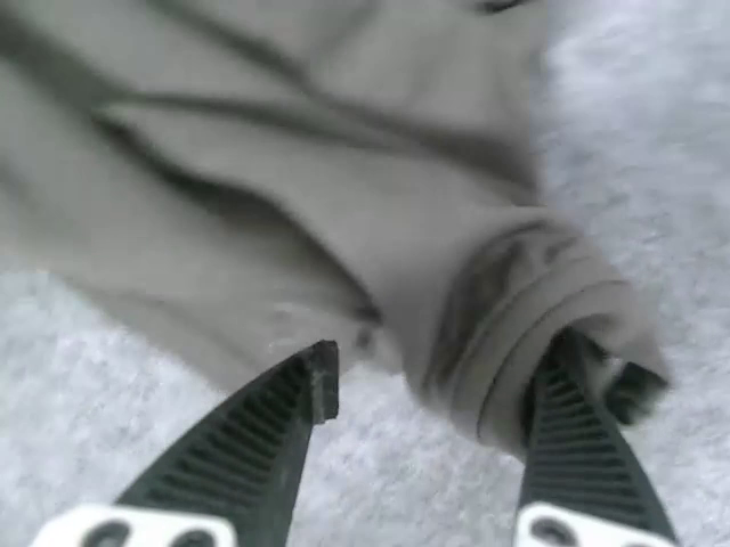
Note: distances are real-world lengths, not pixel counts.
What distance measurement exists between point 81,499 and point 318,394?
173 millimetres

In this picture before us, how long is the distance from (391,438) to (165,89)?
5.89 inches

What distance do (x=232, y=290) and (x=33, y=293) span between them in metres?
0.075

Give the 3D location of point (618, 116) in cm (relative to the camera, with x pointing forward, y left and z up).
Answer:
(15.4, -7.2, 4.7)

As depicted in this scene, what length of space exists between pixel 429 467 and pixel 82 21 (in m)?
0.197

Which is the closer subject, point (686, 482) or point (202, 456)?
point (202, 456)

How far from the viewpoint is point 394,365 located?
0.182 m

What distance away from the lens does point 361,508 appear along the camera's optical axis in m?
0.226

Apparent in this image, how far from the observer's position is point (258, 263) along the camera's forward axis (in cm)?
16.4

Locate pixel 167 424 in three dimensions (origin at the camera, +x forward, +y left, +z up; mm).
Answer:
(207, 84, -60)

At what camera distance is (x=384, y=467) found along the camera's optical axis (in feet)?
0.706

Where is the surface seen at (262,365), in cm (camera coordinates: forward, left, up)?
(18.4, 4.1, -3.3)

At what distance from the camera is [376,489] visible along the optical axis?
0.724 feet

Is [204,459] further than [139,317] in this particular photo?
No

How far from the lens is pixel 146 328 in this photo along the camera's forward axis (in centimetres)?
18.2

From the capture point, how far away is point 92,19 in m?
0.142

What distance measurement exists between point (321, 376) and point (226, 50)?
95 millimetres

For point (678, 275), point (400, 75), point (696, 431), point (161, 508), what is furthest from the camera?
point (696, 431)

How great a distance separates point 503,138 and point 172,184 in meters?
0.101

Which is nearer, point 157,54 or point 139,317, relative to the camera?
point 157,54

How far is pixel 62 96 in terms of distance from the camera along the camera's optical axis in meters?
0.151

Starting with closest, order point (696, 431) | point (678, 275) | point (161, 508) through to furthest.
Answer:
point (161, 508) < point (678, 275) < point (696, 431)

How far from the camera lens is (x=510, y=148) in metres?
0.151
